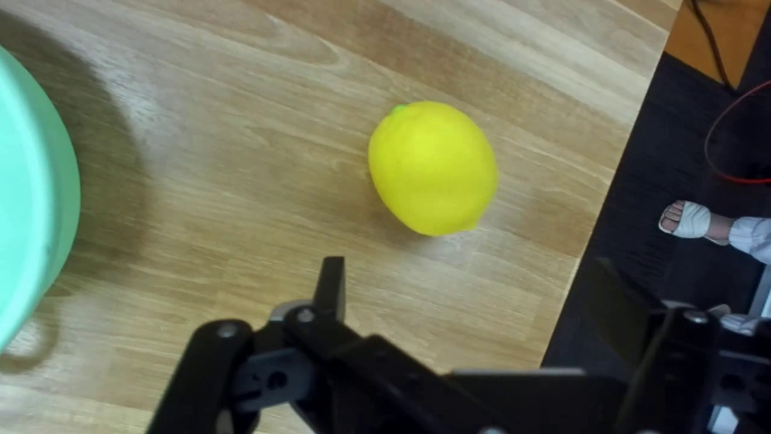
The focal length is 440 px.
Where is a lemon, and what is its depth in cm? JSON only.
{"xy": [433, 169], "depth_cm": 16.9}
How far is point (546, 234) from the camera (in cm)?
24.3
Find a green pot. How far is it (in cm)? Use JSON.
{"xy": [63, 181], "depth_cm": 15.0}
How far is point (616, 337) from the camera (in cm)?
13.8
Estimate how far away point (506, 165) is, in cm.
23.2
